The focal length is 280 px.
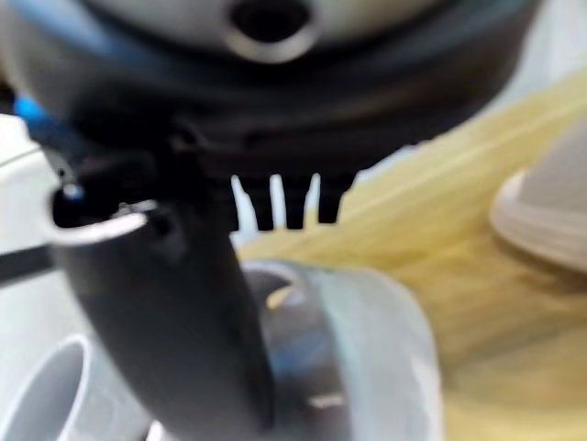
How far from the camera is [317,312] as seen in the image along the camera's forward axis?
0.126 meters

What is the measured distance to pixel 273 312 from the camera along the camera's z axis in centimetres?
14.5

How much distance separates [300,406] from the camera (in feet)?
0.341

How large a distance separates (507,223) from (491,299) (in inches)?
1.55

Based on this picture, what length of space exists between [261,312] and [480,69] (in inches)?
5.26

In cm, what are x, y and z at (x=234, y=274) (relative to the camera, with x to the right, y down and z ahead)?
(-1.4, 1.1, 6.7)

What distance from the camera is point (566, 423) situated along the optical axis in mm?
76

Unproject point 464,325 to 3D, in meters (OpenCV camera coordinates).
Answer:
(0.075, 0.042, 0.120)

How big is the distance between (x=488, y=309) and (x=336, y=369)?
72 mm

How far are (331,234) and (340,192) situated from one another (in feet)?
0.412

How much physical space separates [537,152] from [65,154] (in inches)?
10.36

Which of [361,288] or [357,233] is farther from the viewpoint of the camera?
[357,233]

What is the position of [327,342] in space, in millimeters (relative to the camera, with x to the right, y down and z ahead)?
(15, 47, 115)

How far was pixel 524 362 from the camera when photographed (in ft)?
0.313

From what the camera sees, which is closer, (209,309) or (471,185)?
(209,309)

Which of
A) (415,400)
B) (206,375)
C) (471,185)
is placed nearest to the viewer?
(206,375)

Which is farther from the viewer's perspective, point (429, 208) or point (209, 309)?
point (429, 208)

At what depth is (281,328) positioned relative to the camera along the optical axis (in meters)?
0.140

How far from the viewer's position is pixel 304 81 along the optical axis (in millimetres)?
43

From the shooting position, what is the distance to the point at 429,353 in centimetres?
11.2

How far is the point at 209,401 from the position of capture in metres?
0.073

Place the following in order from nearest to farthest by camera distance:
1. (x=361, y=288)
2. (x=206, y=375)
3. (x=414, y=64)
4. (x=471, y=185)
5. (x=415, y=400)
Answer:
1. (x=414, y=64)
2. (x=206, y=375)
3. (x=415, y=400)
4. (x=361, y=288)
5. (x=471, y=185)

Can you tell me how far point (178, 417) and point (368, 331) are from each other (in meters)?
0.070
